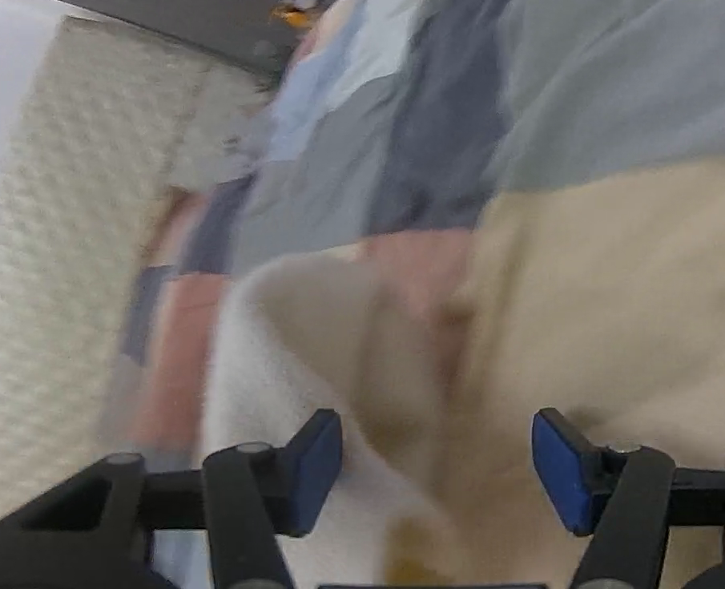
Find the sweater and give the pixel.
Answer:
(296, 364)

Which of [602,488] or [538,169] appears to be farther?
[538,169]

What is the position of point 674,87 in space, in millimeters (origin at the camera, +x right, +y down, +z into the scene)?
(78, -53, 130)

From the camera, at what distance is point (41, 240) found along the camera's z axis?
41.27 inches

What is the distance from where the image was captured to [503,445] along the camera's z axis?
0.164 meters

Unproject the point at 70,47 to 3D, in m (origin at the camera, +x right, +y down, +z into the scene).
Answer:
(-0.636, -0.512, 1.081)

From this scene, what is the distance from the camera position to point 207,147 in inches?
44.68

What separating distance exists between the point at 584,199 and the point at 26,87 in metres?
1.318

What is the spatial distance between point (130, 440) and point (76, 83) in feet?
2.449

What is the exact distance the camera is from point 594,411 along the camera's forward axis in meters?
0.134

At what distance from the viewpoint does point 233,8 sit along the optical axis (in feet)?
3.911

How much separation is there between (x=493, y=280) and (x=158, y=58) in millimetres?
1156

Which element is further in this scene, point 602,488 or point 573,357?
point 573,357

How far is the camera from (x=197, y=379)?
0.757m

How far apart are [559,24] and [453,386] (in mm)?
134

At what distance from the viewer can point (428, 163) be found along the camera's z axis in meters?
0.262

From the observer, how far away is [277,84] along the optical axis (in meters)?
1.210

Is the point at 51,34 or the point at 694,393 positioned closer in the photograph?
the point at 694,393
